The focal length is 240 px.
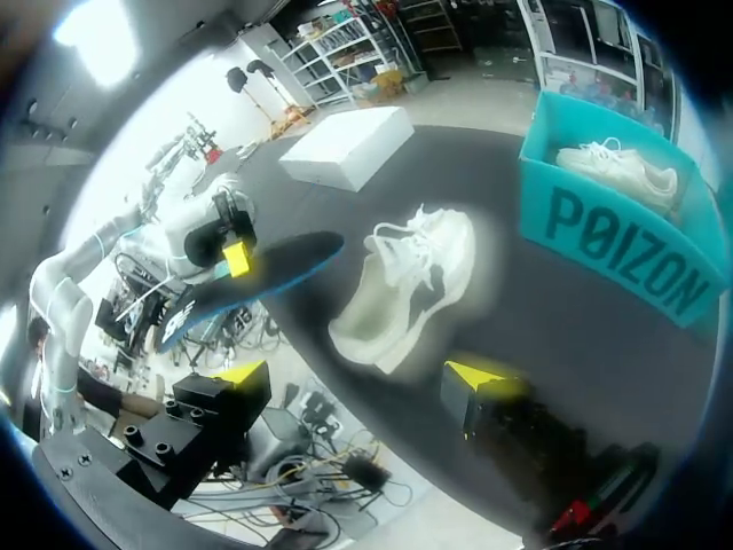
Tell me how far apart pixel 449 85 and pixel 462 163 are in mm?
3135

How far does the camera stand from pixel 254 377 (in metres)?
0.093

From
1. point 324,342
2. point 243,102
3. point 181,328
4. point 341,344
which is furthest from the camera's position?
point 243,102

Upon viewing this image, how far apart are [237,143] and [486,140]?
15.130 ft

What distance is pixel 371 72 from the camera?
9.186ft

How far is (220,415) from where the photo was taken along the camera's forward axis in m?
0.064

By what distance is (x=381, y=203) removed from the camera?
1.745ft

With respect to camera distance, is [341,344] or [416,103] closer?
[341,344]

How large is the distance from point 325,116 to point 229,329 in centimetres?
380.0

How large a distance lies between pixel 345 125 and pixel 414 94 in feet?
9.450

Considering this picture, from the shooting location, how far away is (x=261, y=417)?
35.78 inches

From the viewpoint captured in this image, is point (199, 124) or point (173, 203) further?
point (173, 203)

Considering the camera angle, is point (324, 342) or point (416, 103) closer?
point (324, 342)

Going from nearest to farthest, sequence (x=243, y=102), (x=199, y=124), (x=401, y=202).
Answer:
(x=401, y=202)
(x=199, y=124)
(x=243, y=102)

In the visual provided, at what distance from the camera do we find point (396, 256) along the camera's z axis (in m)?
0.278

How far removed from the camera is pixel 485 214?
390 millimetres

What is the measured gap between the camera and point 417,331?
337 millimetres

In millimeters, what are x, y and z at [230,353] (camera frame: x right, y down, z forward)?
(-1038, 613, 1699)

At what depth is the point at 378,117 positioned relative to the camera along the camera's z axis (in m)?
0.577

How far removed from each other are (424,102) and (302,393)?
10.329 ft

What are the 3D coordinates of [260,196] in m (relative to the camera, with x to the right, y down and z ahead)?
(-0.419, -0.347, 0.932)

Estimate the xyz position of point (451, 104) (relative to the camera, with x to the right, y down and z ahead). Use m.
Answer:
(1.028, -1.912, 2.024)

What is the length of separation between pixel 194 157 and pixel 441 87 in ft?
12.438
